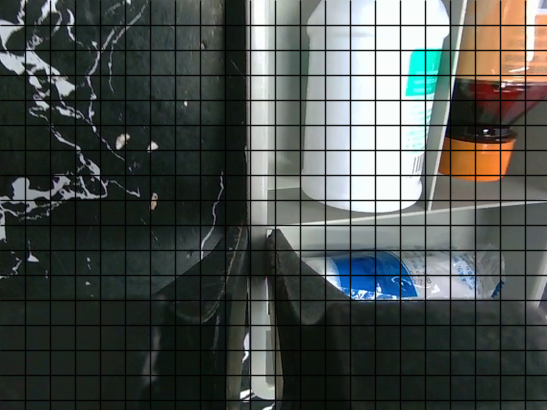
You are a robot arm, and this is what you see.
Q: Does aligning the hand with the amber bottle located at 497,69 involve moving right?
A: yep
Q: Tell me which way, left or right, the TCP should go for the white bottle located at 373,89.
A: right
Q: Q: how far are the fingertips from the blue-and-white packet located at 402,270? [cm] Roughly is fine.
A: about 7 cm
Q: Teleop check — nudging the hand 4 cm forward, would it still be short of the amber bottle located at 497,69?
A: nope
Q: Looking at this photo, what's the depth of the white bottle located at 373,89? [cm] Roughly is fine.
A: about 11 cm
